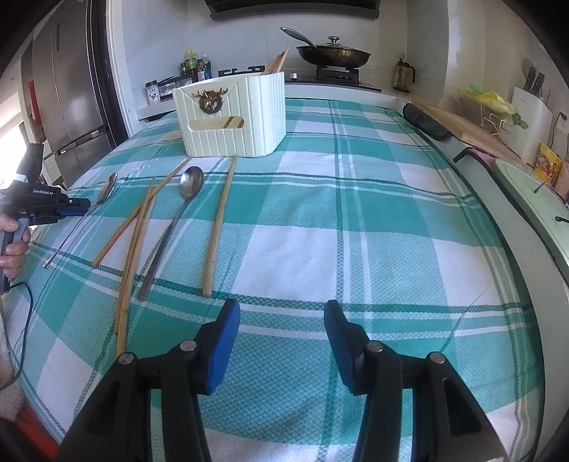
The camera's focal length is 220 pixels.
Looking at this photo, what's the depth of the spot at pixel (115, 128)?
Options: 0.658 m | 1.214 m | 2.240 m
0.658 m
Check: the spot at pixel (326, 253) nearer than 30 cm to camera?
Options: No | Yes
Yes
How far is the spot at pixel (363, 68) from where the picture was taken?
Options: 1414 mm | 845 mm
845 mm
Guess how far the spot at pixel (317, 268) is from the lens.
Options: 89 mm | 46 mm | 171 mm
171 mm
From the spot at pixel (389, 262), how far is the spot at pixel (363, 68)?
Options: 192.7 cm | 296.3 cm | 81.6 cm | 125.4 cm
125.4 cm
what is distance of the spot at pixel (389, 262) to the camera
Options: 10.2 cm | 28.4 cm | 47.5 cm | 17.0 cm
17.0 cm
